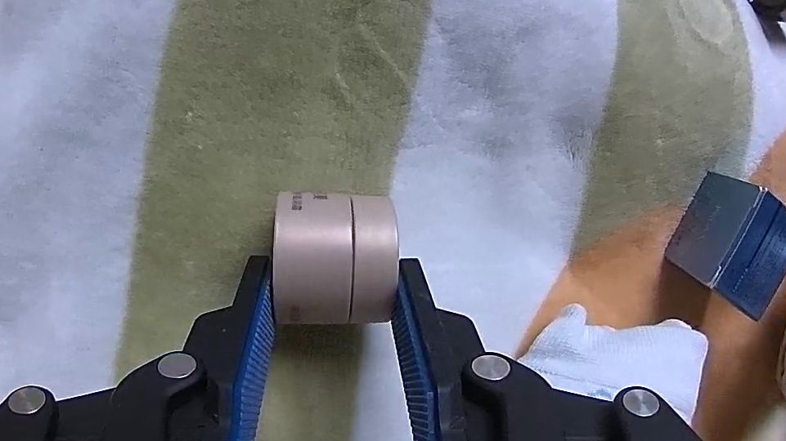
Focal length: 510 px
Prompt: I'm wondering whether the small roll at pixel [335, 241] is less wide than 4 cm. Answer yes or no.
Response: Yes

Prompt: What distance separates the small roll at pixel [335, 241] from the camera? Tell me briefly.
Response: I'd say 9.9 cm.

